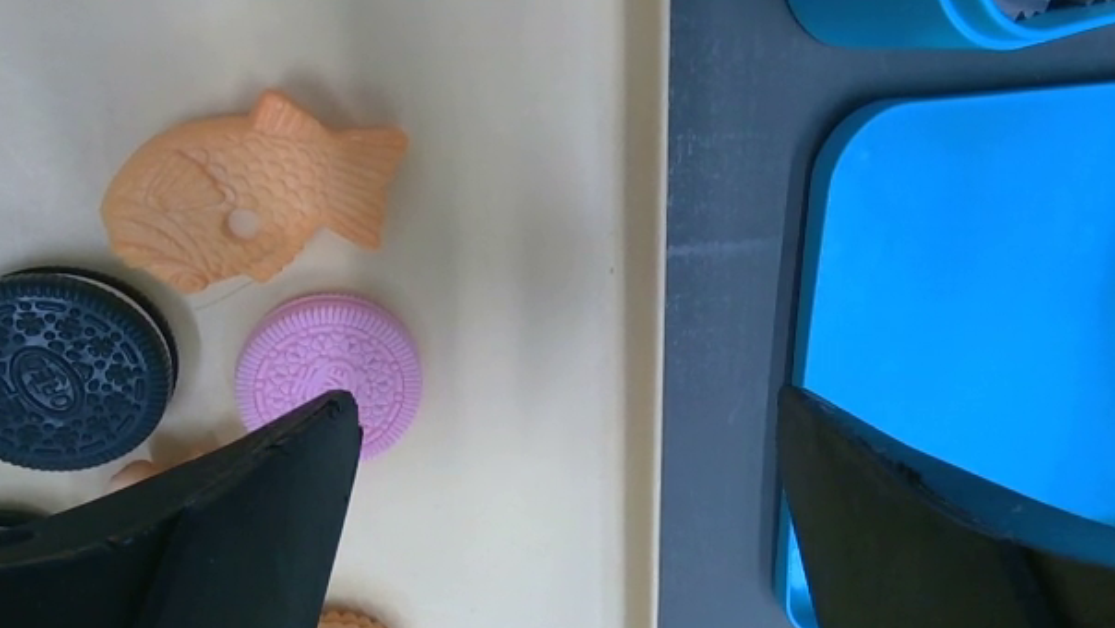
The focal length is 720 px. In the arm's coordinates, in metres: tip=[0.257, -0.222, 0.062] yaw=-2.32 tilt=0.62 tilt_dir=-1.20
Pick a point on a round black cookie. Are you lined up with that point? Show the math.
Round black cookie: at (67, 353)
Going straight down, the gripper lands at: (513, 332)
Gap right in the picture ≈ -0.100 m
Gap up in the picture ≈ 0.009 m, after correcting for the viewing angle (in raw pixels, the point is below the landing spot)
Picture right, in the arm's axes = (cos(yaw), sin(yaw)) = (cos(-2.32), sin(-2.32)) = (-0.681, -0.732)
Picture up, in the arm's axes = (-sin(yaw), cos(yaw)) = (0.732, -0.681)
Move = gap right · picture right + gap up · picture up = -0.100 · (-0.681, -0.732) + 0.009 · (0.732, -0.681) = (0.075, 0.067) m
Target = tip + move = (0.257, -0.222) + (0.075, 0.067) = (0.332, -0.155) m
Length of the move = √(0.075² + 0.067²) = 0.101 m
Lined up (within 0.02 m)? 0.101 ≥ 0.02, so no
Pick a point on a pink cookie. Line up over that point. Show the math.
Pink cookie: at (325, 340)
Going straight down, the gripper lands at: (513, 332)
Gap right in the picture ≈ -0.047 m
Gap up in the picture ≈ 0.004 m
Picture right, in the arm's axes = (cos(yaw), sin(yaw)) = (cos(-2.32), sin(-2.32)) = (-0.681, -0.732)
Picture up, in the arm's axes = (-sin(yaw), cos(yaw)) = (0.732, -0.681)
Move = gap right · picture right + gap up · picture up = -0.047 · (-0.681, -0.732) + 0.004 · (0.732, -0.681) = (0.035, 0.032) m
Target = tip + move = (0.257, -0.222) + (0.035, 0.032) = (0.292, -0.190) m
Length of the move = √(0.035² + 0.032²) = 0.047 m
Lined up before moving (within 0.02 m)? 0.047 ≥ 0.02, so no
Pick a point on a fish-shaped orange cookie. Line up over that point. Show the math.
Fish-shaped orange cookie: at (220, 200)
Going straight down, the gripper lands at: (513, 332)
Gap right in the picture ≈ -0.064 m
Gap up in the picture ≈ 0.041 m
Picture right, in the arm's axes = (cos(yaw), sin(yaw)) = (cos(-2.32), sin(-2.32)) = (-0.681, -0.732)
Picture up, in the arm's axes = (-sin(yaw), cos(yaw)) = (0.732, -0.681)
Move = gap right · picture right + gap up · picture up = -0.064 · (-0.681, -0.732) + 0.041 · (0.732, -0.681) = (0.074, 0.019) m
Target = tip + move = (0.257, -0.222) + (0.074, 0.019) = (0.331, -0.203) m
Length of the move = √(0.074² + 0.019²) = 0.076 m
Lined up before moving (within 0.02 m)? 0.076 ≥ 0.02, so no
